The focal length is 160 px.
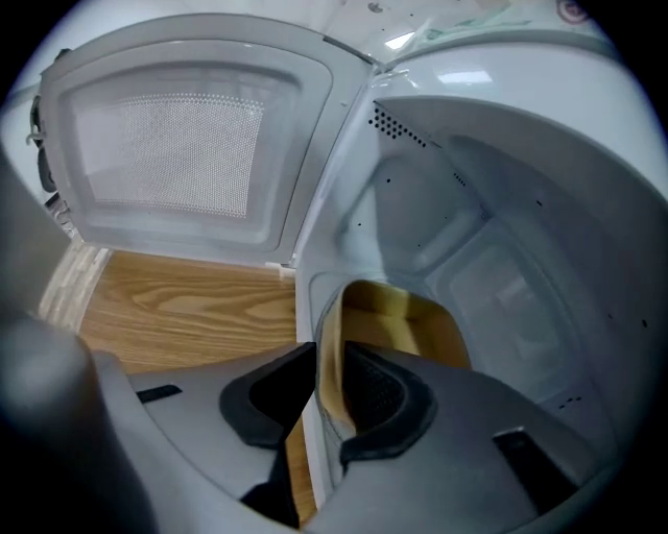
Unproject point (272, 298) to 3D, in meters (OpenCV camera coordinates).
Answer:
(-0.079, 0.046, 0.200)

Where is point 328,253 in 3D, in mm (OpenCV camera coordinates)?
(-5, -14, 211)

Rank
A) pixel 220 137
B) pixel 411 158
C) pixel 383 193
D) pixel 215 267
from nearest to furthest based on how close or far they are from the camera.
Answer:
1. pixel 220 137
2. pixel 411 158
3. pixel 383 193
4. pixel 215 267

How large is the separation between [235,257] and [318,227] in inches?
4.82

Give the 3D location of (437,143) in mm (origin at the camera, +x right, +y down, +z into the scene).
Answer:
(98, -113, 109)

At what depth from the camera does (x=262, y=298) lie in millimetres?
194

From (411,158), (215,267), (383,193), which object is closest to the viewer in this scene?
(411,158)

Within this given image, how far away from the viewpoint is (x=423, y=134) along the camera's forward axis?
0.10 meters

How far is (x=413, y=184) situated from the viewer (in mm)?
157

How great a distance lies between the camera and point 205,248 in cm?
17.3

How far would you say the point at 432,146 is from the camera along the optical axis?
0.11 meters

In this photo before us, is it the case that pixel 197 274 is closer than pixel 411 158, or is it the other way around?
pixel 411 158

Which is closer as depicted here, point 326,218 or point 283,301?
point 326,218

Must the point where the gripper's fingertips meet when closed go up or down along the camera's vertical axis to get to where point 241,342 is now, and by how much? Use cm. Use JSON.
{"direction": "down", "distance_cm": 3.3}

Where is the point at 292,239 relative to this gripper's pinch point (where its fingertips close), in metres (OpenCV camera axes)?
(-0.041, -0.083, 0.081)

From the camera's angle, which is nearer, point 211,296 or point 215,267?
point 211,296

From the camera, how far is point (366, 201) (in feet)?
0.54

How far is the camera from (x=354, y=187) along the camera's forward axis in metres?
0.14

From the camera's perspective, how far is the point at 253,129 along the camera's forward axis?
0.308ft

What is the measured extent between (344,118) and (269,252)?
0.561 feet

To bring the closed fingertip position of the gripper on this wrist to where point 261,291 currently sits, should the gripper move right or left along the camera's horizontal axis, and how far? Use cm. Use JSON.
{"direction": "left", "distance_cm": 8.8}

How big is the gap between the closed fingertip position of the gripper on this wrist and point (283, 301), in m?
0.11

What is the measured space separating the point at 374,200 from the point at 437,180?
81 millimetres

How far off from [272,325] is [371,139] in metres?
0.22

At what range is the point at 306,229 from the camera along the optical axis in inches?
7.01

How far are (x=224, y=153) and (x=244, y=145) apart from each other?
0.02 metres

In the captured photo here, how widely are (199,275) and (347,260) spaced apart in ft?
0.66
